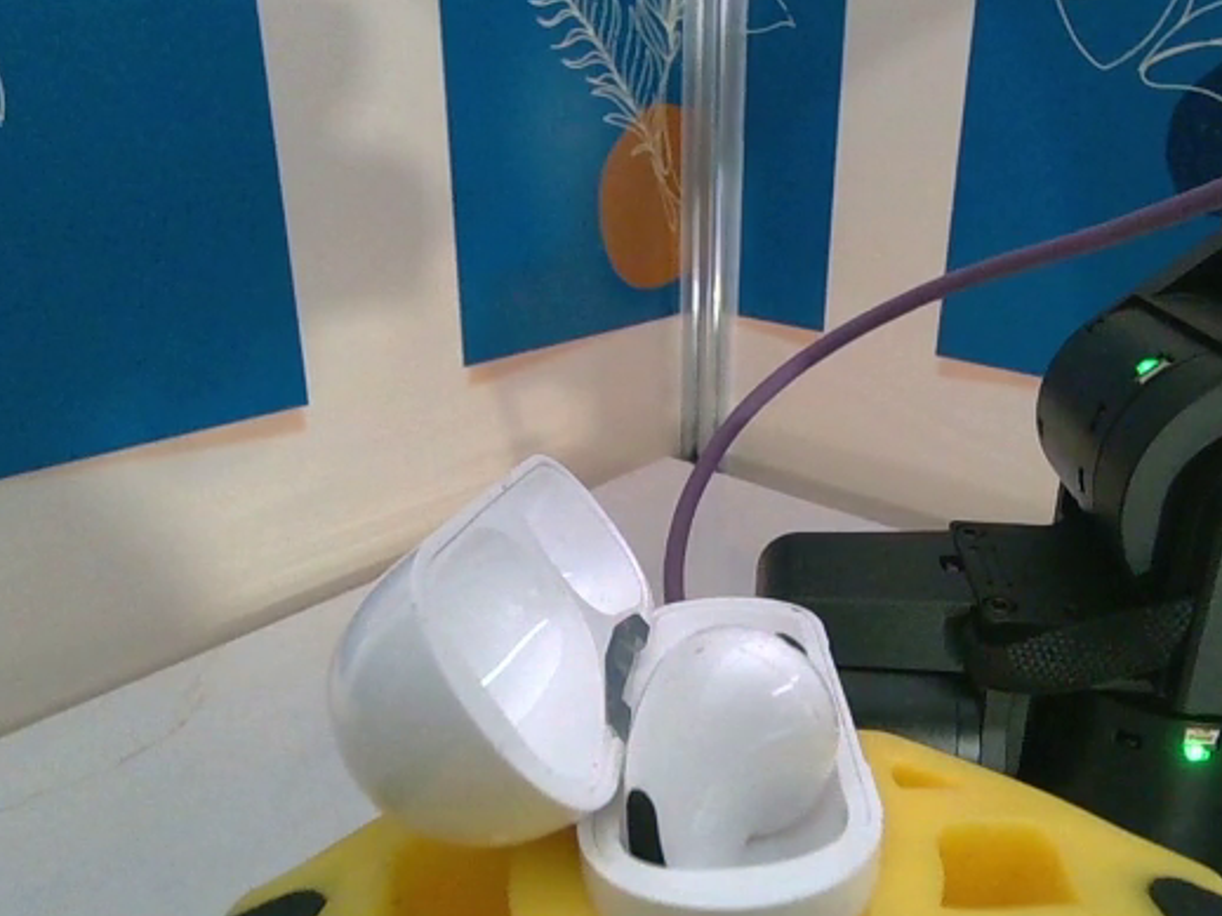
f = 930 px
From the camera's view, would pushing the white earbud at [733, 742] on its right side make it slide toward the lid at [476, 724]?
yes

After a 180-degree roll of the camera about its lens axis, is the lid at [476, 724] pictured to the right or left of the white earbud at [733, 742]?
right

